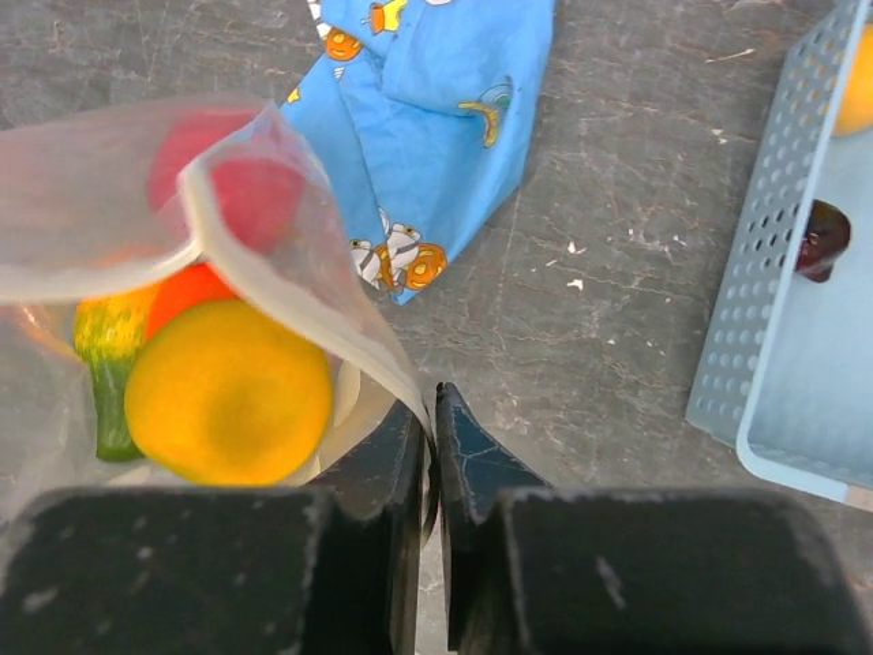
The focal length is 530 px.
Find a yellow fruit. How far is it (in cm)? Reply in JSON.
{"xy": [228, 399], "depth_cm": 18.8}
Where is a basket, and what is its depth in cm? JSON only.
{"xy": [783, 381], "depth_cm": 36.1}
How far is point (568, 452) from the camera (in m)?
0.366
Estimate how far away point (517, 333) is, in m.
0.366
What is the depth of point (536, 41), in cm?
30.8
